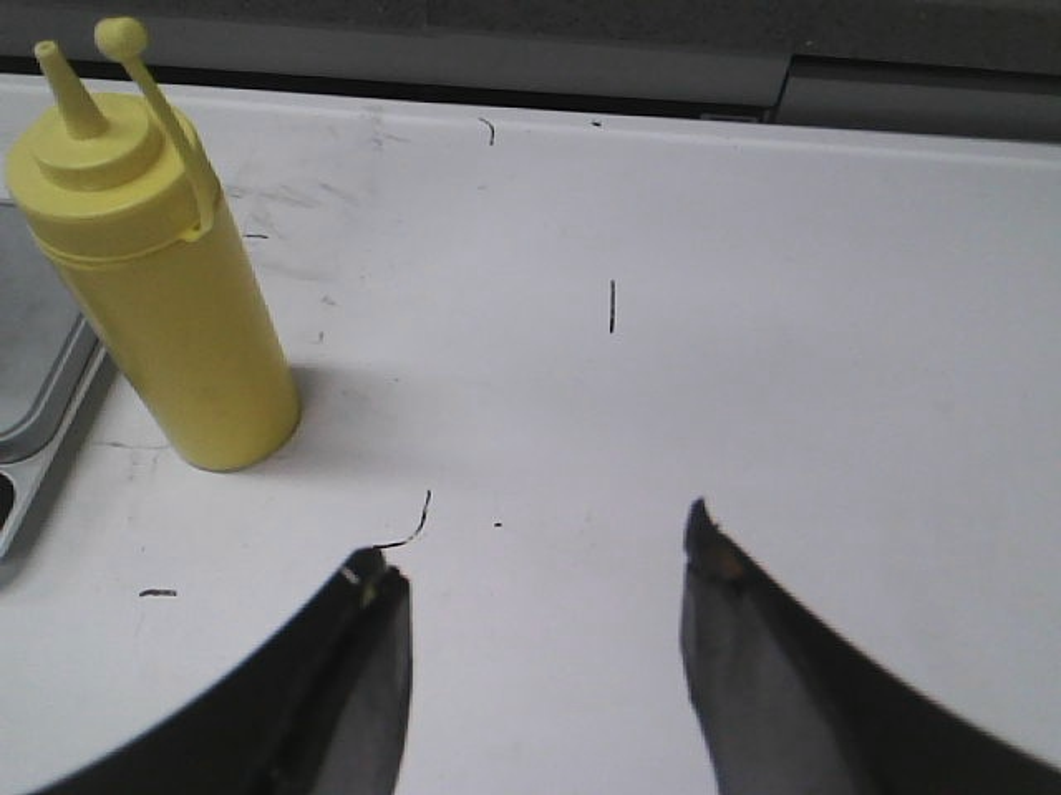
The bottle is approximately 6 cm in width.
By my estimate, the bottle is 26 cm from the camera.
